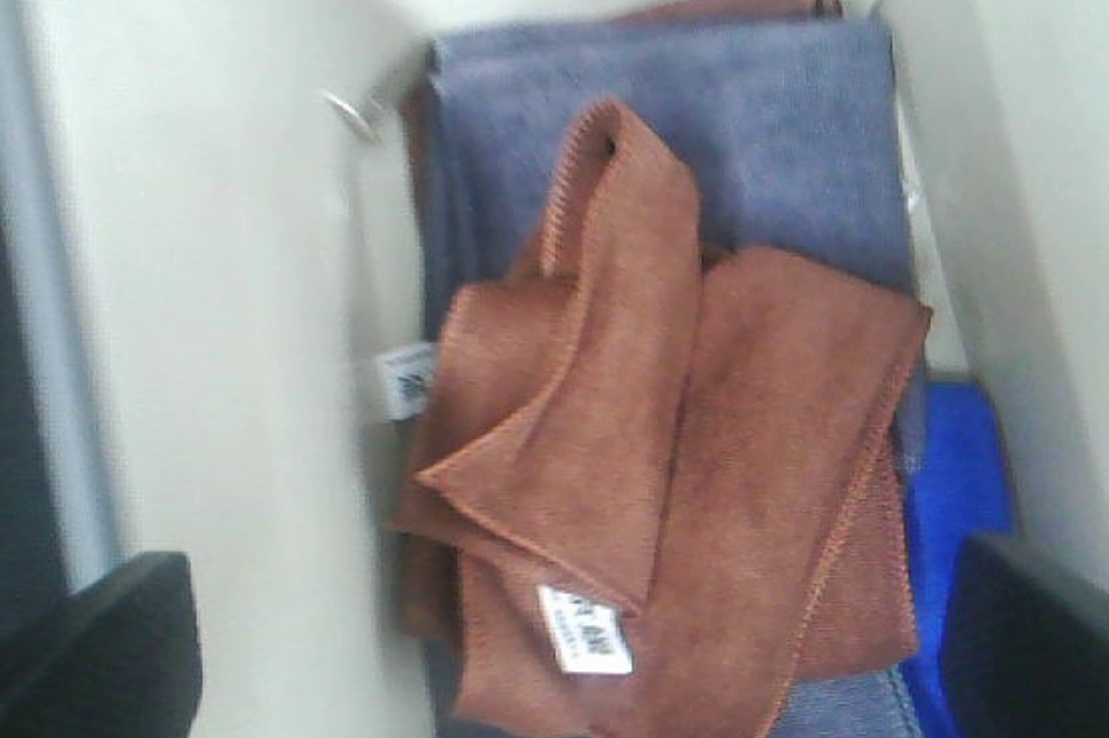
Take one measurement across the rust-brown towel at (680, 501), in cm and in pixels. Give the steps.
True span ≈ 17.5 cm
Endpoints: (442, 342), (905, 653)
Span in the image = sqrt((905 - 442)^2 + (653 - 342)^2) = 558 px
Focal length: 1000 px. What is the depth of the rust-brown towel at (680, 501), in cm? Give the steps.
Depth = focal length * true span / span in the image = 1000 * 17.5 / 558 = 31.4 cm
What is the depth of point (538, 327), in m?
0.302
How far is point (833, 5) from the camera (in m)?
0.377
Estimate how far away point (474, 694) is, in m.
0.293
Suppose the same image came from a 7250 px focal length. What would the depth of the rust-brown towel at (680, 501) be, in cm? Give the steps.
Depth = focal length * true span / span in the image = 7250 * 17.5 / 558 = 227.4 cm
